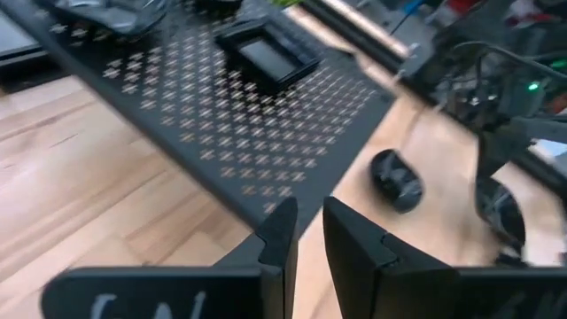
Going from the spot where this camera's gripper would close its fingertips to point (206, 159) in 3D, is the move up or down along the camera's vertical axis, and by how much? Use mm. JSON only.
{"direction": "up", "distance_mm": 20}

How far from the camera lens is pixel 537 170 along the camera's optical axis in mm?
589

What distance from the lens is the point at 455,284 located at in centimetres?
3.5

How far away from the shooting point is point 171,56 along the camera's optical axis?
0.674ft

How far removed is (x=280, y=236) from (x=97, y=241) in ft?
0.771

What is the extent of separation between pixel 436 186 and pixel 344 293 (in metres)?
0.437

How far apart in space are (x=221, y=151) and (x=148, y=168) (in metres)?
0.160

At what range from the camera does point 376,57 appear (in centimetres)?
62.8

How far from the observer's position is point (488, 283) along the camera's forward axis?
0.034 metres

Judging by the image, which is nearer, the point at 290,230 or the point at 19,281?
the point at 290,230

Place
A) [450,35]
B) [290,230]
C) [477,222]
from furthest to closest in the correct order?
[450,35] → [477,222] → [290,230]

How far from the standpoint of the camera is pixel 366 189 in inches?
15.48

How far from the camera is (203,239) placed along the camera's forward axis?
27.3 cm

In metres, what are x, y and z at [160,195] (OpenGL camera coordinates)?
(-0.124, -0.033, -0.283)

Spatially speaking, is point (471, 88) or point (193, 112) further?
point (471, 88)

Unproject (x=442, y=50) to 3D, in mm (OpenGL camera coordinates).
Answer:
(312, 222, -565)

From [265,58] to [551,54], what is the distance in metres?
0.357

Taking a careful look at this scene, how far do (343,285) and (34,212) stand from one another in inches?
10.75

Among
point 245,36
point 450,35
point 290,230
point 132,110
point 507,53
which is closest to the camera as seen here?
point 290,230

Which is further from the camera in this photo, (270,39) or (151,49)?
(270,39)

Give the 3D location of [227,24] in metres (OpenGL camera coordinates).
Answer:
(-0.052, 0.124, -0.256)

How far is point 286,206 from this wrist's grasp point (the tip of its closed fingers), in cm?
1.8

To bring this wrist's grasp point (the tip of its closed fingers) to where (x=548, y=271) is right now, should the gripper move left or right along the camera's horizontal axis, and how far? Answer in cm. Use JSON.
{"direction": "right", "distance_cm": 2.2}

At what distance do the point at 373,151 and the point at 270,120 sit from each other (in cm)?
28.5

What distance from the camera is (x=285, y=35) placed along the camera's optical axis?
9.35 inches

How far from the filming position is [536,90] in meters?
0.349

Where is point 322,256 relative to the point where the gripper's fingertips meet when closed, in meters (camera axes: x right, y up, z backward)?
(0.030, -0.083, -0.200)
